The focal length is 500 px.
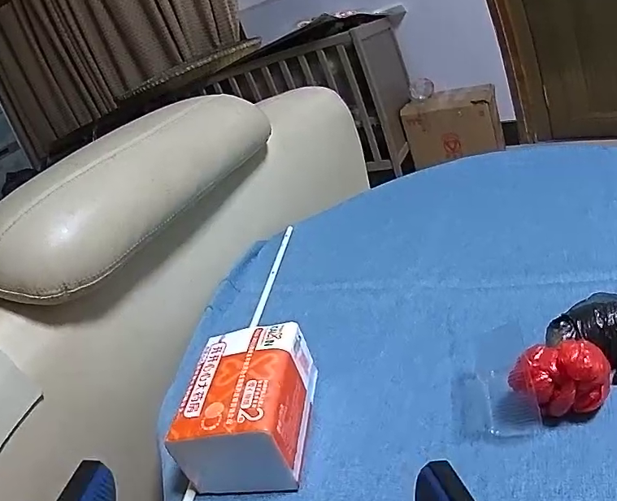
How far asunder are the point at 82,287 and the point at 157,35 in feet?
9.894

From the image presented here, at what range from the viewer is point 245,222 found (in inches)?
29.81

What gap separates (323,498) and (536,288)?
30.2cm

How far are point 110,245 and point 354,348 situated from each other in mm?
280

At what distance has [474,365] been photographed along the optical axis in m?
0.410

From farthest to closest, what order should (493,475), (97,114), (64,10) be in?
(97,114), (64,10), (493,475)

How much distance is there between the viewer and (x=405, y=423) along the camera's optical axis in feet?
1.238

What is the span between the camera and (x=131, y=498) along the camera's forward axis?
502mm

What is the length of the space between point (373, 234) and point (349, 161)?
1.329ft

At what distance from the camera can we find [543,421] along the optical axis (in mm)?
333

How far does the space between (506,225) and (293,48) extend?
1.774 meters

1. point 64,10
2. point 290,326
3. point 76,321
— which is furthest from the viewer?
point 64,10

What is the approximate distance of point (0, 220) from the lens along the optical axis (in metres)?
0.473

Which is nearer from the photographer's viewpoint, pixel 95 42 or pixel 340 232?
pixel 340 232

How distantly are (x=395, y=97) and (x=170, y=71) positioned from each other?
4.822ft

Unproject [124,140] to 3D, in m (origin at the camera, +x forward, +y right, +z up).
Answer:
(0.608, -0.233, 0.150)

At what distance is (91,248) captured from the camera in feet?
1.607

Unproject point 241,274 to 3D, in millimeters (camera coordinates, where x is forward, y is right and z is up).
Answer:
(708, -95, -33)

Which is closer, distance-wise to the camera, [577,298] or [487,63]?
[577,298]

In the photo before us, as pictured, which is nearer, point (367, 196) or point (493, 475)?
point (493, 475)

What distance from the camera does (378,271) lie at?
1.980ft

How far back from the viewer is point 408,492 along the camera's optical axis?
12.47 inches

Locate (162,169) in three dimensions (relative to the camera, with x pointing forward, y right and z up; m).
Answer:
(0.591, -0.176, 0.104)
